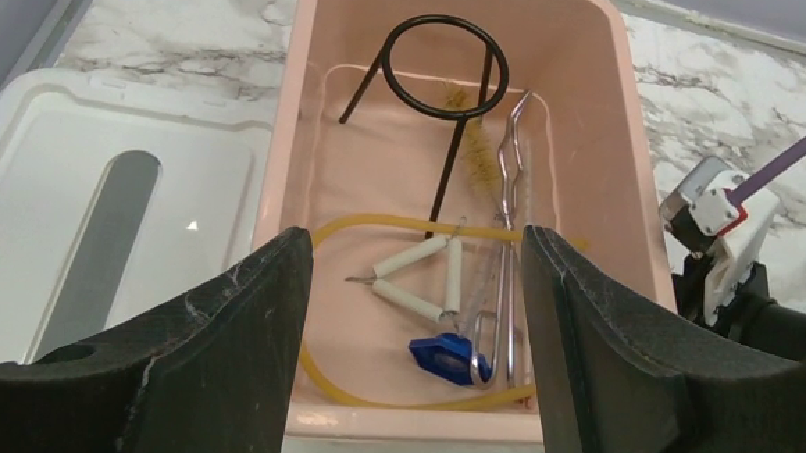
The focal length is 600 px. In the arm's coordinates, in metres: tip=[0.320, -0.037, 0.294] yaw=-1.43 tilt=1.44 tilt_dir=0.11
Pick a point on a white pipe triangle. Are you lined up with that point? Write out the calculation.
White pipe triangle: pixel (424, 274)
Where the gripper would land if it went straight down: (334, 421)
Offset right in the picture ≈ 0.056 m
Offset up in the picture ≈ 0.101 m
Picture right, in the arm's axes = (cos(yaw), sin(yaw)) = (cos(-1.43), sin(-1.43)) = (0.140, -0.990)
Picture up, in the arm's axes = (-sin(yaw), cos(yaw)) = (0.990, 0.140)
Move = offset right × picture right + offset up × picture up = 0.056 × (0.140, -0.990) + 0.101 × (0.990, 0.140) = (0.108, -0.041) m
Target = tip + move = (0.320, -0.037) + (0.108, -0.041) = (0.428, -0.078) m
Distance to move = √(0.108² + (-0.041)²) = 0.116 m
Lined up (within 0.02 m)? 0.116 ≥ 0.02, so no
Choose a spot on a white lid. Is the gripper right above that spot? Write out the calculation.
White lid: pixel (63, 199)
Where the gripper would land if it went straight down: (334, 421)
Offset right in the picture ≈ -0.191 m
Offset up in the picture ≈ 0.131 m
Picture right, in the arm's axes = (cos(yaw), sin(yaw)) = (cos(-1.43), sin(-1.43)) = (0.140, -0.990)
Picture up, in the arm's axes = (-sin(yaw), cos(yaw)) = (0.990, 0.140)
Move = offset right × picture right + offset up × picture up = -0.191 × (0.140, -0.990) + 0.131 × (0.990, 0.140) = (0.103, 0.207) m
Target = tip + move = (0.320, -0.037) + (0.103, 0.207) = (0.423, 0.170) m
Distance to move = √(0.103² + 0.207²) = 0.231 m
Lined up (within 0.02 m)? 0.231 ≥ 0.02, so no
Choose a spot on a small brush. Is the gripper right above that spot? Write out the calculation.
Small brush: pixel (475, 150)
Where the gripper would land if it went straight down: (334, 421)
Offset right in the picture ≈ 0.087 m
Offset up in the picture ≈ 0.189 m
Picture right, in the arm's axes = (cos(yaw), sin(yaw)) = (cos(-1.43), sin(-1.43)) = (0.140, -0.990)
Picture up, in the arm's axes = (-sin(yaw), cos(yaw)) = (0.990, 0.140)
Move = offset right × picture right + offset up × picture up = 0.087 × (0.140, -0.990) + 0.189 × (0.990, 0.140) = (0.199, -0.060) m
Target = tip + move = (0.320, -0.037) + (0.199, -0.060) = (0.519, -0.097) m
Distance to move = √(0.199² + (-0.060)²) = 0.208 m
Lined up (within 0.02 m)? 0.208 ≥ 0.02, so no
